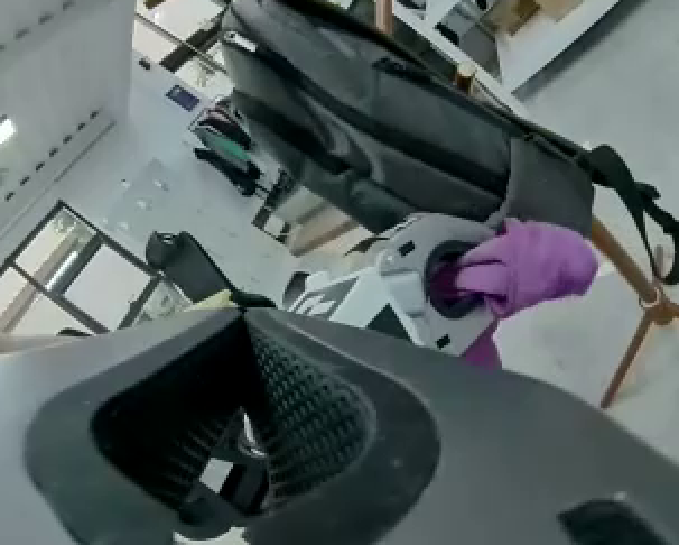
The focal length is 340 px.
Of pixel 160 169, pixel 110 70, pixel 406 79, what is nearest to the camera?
pixel 406 79

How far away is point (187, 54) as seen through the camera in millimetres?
4153

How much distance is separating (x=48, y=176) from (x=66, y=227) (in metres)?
0.640

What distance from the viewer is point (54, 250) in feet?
9.871

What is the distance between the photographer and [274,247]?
411.0 cm

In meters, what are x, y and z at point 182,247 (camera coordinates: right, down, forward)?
(-0.772, -0.091, 1.598)

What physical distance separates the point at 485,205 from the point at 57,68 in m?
3.311

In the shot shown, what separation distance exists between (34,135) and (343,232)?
307.7 centimetres

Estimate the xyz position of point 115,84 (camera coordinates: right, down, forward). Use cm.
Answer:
(-242.2, -194.3, 275.1)

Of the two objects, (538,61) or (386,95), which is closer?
(386,95)

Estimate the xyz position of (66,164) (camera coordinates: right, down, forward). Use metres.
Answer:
(-3.054, -1.019, 2.900)

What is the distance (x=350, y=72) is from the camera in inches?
8.89

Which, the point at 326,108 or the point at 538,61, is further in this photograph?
the point at 538,61

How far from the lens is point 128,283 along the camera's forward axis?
3494 mm

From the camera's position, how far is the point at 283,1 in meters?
0.209

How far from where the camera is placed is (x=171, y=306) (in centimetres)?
377.6

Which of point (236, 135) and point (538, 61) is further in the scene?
point (236, 135)

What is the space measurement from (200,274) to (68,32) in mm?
2128

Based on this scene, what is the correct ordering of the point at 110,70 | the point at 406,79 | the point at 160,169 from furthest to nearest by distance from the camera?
1. the point at 160,169
2. the point at 110,70
3. the point at 406,79

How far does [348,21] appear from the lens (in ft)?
0.723

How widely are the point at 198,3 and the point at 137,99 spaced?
2685 mm

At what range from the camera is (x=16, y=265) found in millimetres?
2739

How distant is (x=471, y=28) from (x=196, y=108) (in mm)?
3668
